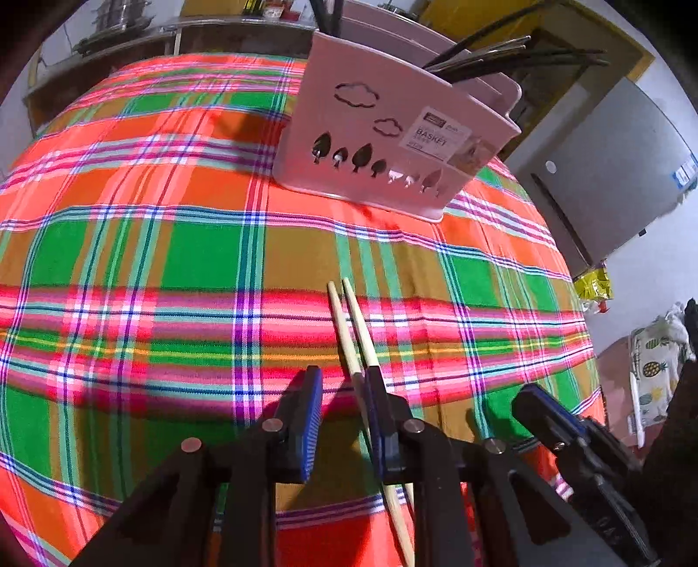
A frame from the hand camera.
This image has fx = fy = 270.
[request] I'm trying to figure out how much farther back pixel 447,195 is than pixel 189,385. Any idea (m)?
[reply] 0.087 metres
[request] Say the depth of pixel 183,233. Use m.
[reply] 0.127 metres
[request] Depth reading at pixel 295,168 (m)?
[reply] 0.161 metres
[request] From where the camera sits, does pixel 199,364 lie nearer than pixel 388,341? Answer yes or no.
[reply] yes
[request] What's the 3D distance pixel 257,285 to pixel 447,195 (m)?
[reply] 0.158 metres
[request] Report the depth value at pixel 257,285. Use m.
[reply] 0.132 metres
[request] I'd like to know the distance between pixel 183,233 and pixel 189,385. Use m.
[reply] 0.083 metres
